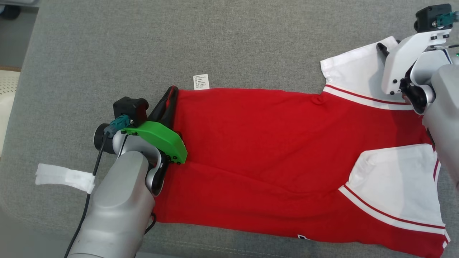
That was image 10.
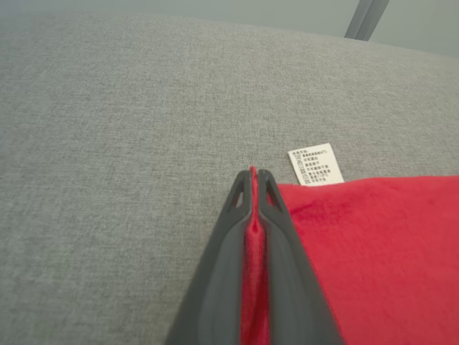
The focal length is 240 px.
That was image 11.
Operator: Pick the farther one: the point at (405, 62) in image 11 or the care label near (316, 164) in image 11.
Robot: point at (405, 62) in image 11
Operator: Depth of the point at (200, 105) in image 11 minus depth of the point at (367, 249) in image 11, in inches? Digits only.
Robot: 2.0
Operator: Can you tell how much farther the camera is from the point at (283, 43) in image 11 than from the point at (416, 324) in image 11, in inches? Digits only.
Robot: 5.3
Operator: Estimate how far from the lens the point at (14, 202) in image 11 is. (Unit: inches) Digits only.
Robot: 4.5
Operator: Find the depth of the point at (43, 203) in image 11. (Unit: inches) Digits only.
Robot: 4.5
